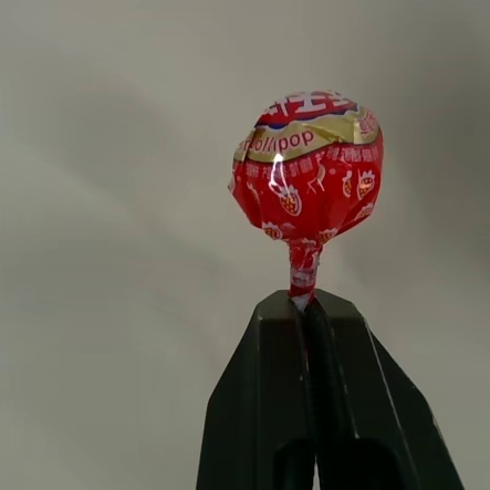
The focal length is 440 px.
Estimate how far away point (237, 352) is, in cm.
7.5
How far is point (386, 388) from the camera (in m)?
0.07
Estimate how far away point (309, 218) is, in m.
0.08
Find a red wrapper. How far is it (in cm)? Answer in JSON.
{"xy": [308, 166], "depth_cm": 7.9}
